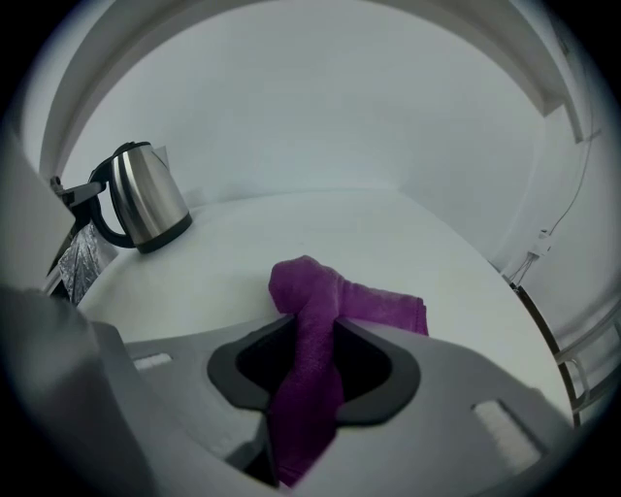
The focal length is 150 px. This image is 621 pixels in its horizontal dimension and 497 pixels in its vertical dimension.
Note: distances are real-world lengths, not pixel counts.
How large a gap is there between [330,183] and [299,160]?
0.102m

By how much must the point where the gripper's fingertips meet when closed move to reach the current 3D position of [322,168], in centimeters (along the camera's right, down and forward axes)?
(2.6, -24.3, 24.2)

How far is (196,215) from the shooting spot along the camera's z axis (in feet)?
1.097

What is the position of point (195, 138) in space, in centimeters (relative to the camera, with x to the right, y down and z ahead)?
(-31.2, -27.4, 26.9)

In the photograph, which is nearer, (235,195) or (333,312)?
(333,312)

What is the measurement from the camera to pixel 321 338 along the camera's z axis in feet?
0.296

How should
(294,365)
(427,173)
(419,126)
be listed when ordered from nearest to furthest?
(294,365) < (419,126) < (427,173)

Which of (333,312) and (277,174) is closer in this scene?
(333,312)

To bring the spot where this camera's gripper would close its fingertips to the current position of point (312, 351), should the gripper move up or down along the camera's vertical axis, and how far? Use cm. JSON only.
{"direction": "down", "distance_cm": 2.2}

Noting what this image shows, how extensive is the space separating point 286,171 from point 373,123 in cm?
23.7

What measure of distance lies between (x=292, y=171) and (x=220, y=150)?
0.200 meters

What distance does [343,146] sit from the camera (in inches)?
11.99

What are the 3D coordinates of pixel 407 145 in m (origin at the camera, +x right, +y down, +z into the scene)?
(0.224, -0.239, 0.283)

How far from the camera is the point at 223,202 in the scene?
0.388 m

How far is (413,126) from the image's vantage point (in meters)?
0.251

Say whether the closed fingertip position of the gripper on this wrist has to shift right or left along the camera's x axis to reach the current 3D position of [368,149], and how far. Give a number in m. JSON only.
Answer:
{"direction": "right", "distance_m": 0.134}

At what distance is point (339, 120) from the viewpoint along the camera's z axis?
26.4 centimetres

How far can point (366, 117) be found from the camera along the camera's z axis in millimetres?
253

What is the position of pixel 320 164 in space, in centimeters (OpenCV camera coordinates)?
(1.4, -19.8, 34.2)

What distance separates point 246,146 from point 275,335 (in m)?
0.398

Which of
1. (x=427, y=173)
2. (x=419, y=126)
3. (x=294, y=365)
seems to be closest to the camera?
(x=294, y=365)

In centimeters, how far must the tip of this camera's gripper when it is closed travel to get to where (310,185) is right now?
34.9

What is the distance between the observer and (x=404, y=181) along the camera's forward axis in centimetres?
34.6

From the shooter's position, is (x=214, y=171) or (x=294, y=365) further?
(x=214, y=171)

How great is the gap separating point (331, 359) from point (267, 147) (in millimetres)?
405

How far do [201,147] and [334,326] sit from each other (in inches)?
19.02

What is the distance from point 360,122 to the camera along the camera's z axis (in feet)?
0.860
